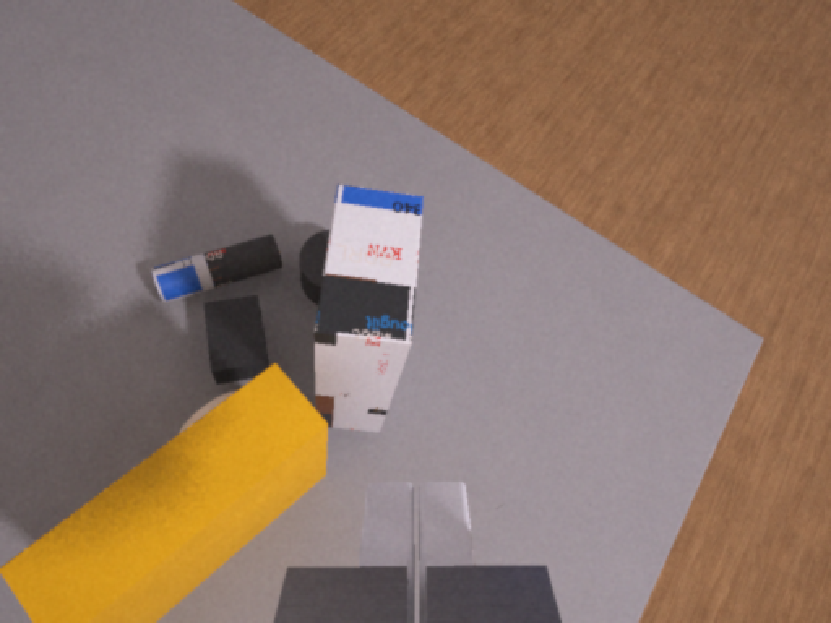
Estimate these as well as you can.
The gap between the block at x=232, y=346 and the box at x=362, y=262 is 2.9 cm.
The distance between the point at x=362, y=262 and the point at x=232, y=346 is 12.9 cm.
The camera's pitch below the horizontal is 64°.
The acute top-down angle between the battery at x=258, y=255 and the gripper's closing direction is 23°.
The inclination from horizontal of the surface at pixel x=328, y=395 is 90°.
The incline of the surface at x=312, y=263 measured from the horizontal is 0°.
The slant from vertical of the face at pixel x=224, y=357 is 90°.
